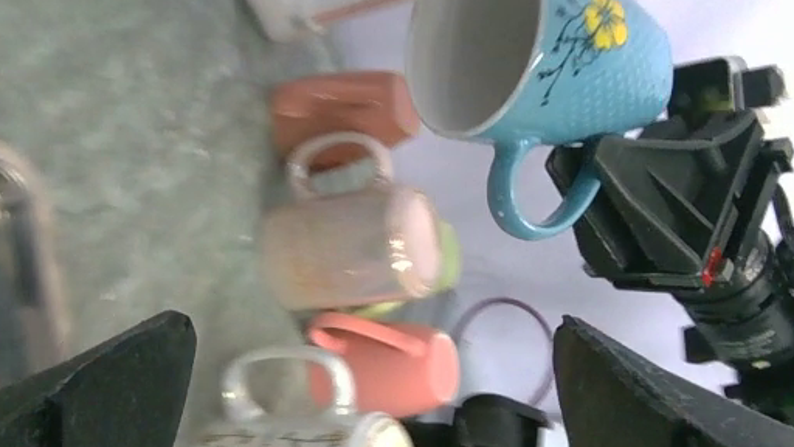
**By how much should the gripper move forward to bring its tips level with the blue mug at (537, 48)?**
12cm or so.

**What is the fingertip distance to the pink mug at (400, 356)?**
Roughly 37cm.

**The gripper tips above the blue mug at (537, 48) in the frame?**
No.

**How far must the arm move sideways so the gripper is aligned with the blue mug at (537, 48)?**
Close to 5cm right.

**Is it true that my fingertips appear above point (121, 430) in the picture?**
Yes.

